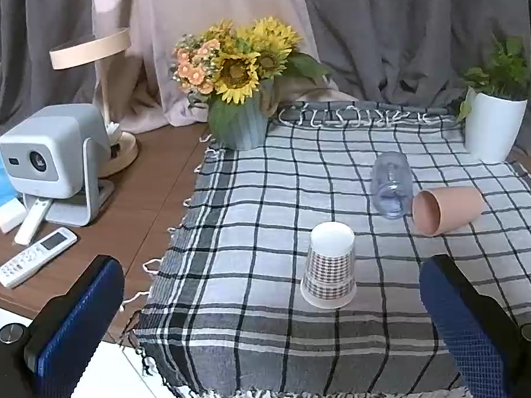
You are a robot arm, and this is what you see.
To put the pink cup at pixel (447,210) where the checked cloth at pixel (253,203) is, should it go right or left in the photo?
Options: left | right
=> left
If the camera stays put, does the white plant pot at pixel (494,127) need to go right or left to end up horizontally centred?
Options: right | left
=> left
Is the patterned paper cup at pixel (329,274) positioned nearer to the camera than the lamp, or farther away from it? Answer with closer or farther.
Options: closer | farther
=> closer
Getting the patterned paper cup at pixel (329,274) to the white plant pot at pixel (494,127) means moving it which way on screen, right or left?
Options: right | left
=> right
